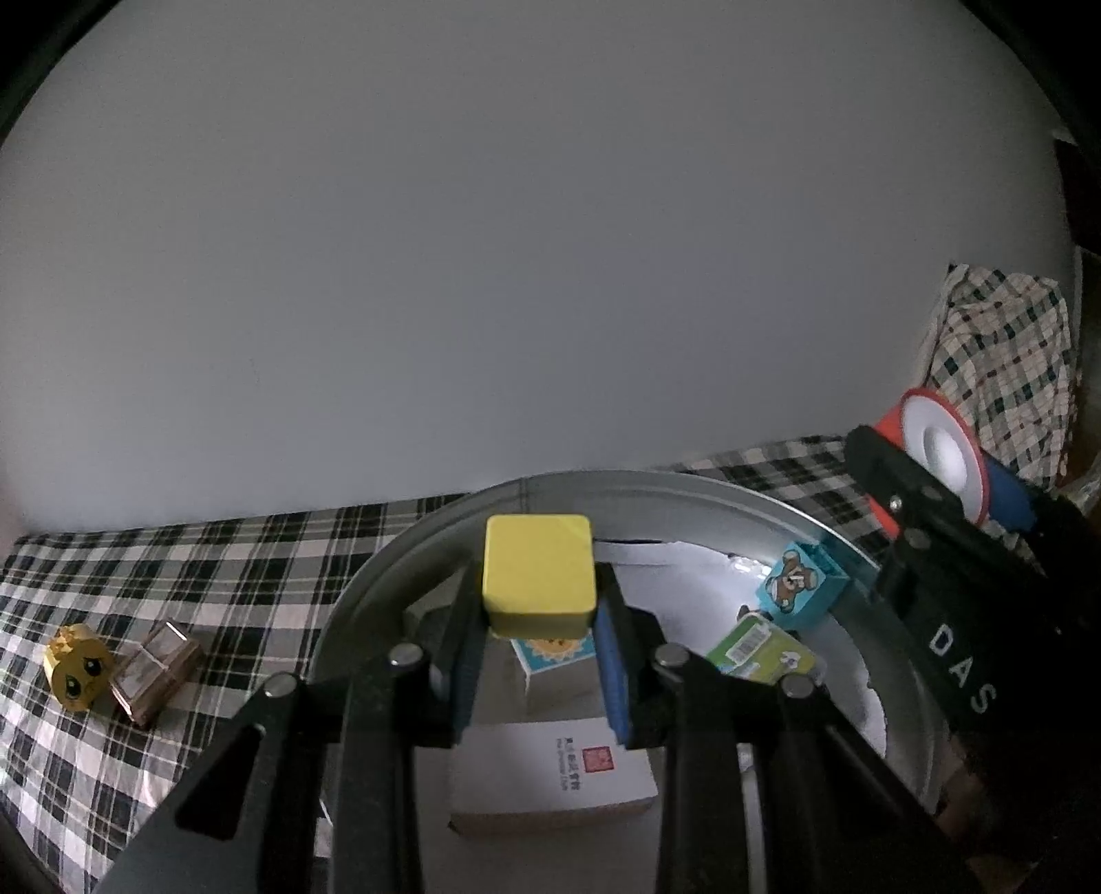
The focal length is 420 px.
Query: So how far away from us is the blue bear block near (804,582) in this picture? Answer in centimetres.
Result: 17.9 centimeters
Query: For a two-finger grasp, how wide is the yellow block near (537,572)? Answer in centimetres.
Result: 2.8 centimeters
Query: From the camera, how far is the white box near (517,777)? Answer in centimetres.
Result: 12.4 centimeters
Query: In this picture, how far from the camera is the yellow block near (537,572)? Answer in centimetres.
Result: 10.6 centimeters
